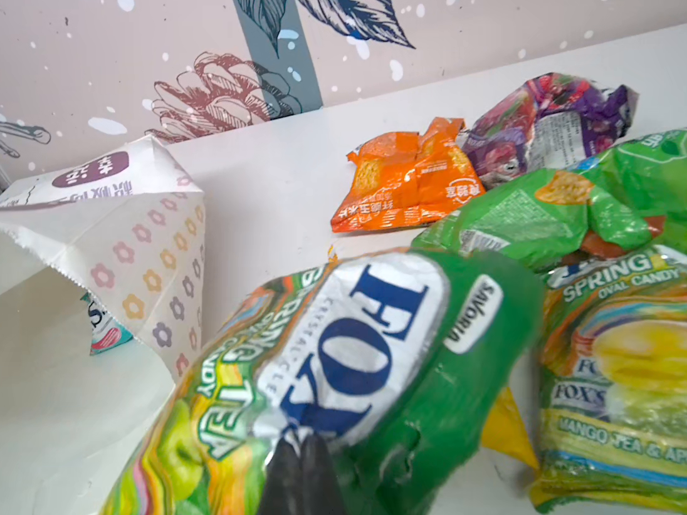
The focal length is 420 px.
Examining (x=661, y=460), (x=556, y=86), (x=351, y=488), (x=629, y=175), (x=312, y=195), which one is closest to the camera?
(x=351, y=488)

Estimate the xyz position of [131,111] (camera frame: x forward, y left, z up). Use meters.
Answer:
(0.641, 0.348, 0.224)

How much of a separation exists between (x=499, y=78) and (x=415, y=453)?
0.543 meters

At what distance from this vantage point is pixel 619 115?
323 millimetres

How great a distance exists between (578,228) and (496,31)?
0.399 meters

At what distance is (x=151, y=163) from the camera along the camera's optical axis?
36.8cm

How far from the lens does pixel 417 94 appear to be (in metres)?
0.570

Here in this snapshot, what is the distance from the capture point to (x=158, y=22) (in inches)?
21.86

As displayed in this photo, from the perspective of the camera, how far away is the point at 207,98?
2.050ft

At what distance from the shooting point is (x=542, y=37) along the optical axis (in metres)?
0.561

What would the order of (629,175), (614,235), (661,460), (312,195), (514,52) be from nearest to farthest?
1. (661,460)
2. (614,235)
3. (629,175)
4. (312,195)
5. (514,52)

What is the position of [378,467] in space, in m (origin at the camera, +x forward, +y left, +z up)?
(0.097, -0.007, -0.042)

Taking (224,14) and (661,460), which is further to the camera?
(224,14)

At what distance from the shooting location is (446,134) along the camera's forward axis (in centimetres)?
36.8

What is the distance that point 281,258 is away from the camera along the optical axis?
403mm

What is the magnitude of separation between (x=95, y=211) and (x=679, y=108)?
0.513 meters

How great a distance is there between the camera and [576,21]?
1.799 ft

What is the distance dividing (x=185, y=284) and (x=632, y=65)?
527 millimetres

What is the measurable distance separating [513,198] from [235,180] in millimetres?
346

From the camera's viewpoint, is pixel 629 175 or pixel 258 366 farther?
pixel 629 175

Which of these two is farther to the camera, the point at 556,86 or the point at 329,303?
the point at 556,86

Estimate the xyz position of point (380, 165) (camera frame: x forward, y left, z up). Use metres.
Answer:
(0.369, -0.031, 0.076)

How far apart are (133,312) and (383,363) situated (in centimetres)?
17.5
